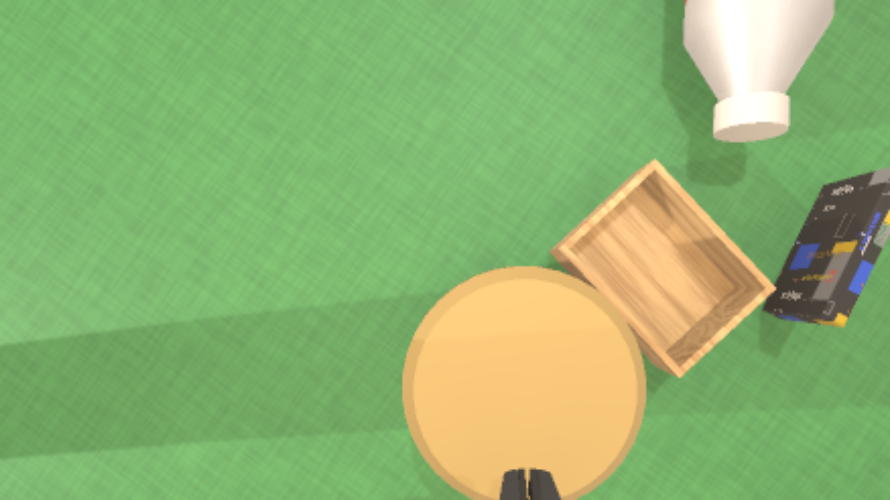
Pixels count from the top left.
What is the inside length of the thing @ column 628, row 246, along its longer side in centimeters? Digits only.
7.4

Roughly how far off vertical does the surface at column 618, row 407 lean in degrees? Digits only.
90

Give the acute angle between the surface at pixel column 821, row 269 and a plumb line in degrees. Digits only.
0

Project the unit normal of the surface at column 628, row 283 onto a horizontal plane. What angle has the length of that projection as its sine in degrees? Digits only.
0

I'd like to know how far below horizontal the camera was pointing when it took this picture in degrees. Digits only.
85

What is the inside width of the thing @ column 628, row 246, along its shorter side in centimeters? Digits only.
5.3

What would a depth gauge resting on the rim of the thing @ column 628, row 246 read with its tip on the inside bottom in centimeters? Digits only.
2.7

